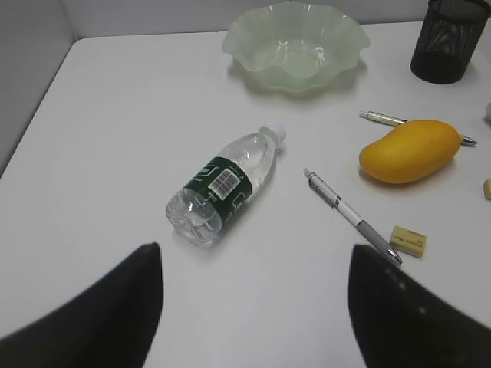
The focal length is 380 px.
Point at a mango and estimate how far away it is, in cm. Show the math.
Location: (416, 147)
Edge pixels: (369, 174), (453, 128)
Size in pixels = sqrt((453 - 369)^2 + (174 - 128)^2) = 96 px
Real size: about 10.5 cm
Distance = focal length * real size / size in pixels = 380 * 10.5 / 96 = 41.6 cm
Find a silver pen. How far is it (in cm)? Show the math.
Location: (321, 188)
Edge pixels: (303, 171), (400, 263)
Size in pixels = sqrt((400 - 303)^2 + (263 - 171)^2) = 134 px
Real size: about 14.7 cm
Distance = focal length * real size / size in pixels = 380 * 14.7 / 134 = 41.7 cm
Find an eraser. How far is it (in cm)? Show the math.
Location: (406, 241)
Edge pixels: (404, 252), (412, 231)
Size in pixels = sqrt((412 - 404)^2 + (252 - 231)^2) = 22 px
Real size: about 2.4 cm
Distance = focal length * real size / size in pixels = 380 * 2.4 / 22 = 41.5 cm
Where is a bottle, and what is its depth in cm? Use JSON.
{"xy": [203, 206], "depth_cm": 36.3}
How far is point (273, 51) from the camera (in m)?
0.639
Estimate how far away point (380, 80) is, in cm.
58.3
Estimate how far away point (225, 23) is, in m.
0.694
